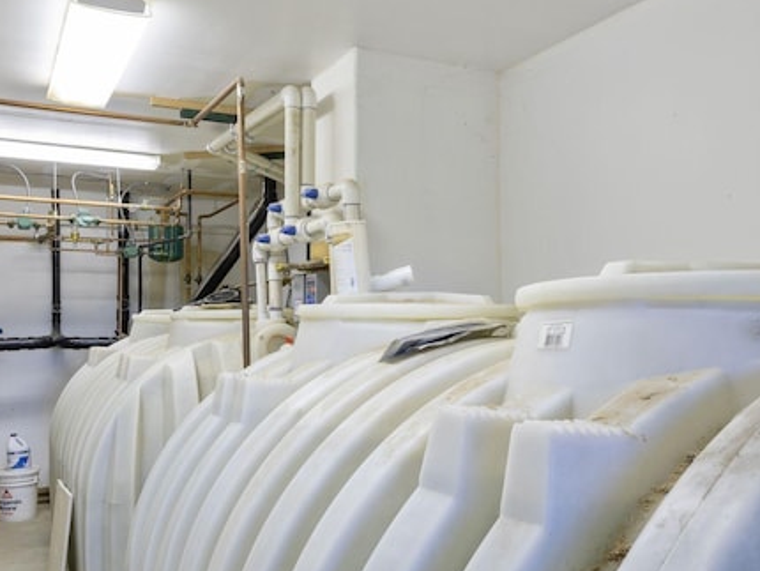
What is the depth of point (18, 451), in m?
5.88
